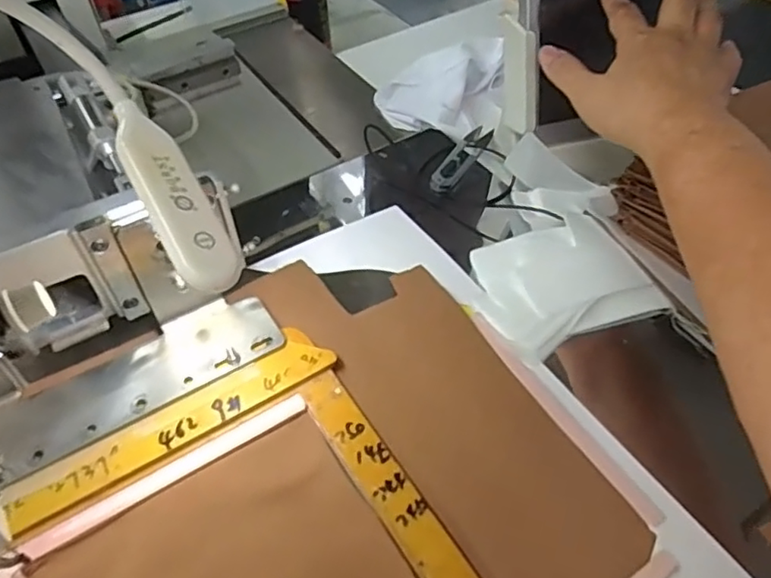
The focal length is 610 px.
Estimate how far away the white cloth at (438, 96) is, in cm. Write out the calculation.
Edge pixels: (374, 103), (503, 65)
Physical size ≈ 13.4 cm
Apparent size = √((503 - 374)² + (103 - 65)²) = 134 px
Distance = focal length × physical size / apparent size = 610 × 13.4 / 134 = 61.0 cm
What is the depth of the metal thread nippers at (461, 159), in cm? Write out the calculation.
Edge pixels: (483, 127), (432, 190)
Physical size ≈ 7.2 cm
Apparent size = √((483 - 432)² + (190 - 127)²) = 81 px
Distance = focal length × physical size / apparent size = 610 × 7.2 / 81 = 54.2 cm
